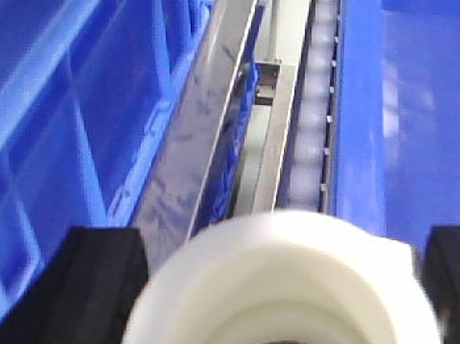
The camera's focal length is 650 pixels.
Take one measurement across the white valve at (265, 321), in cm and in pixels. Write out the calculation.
Actual size ≈ 4.4 cm
Opposite edges: (129, 321), (437, 321)
Size in the image = 437 - 129 = 308 px
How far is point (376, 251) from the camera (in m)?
0.10
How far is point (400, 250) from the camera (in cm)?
10.4
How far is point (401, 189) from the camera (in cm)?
43.3
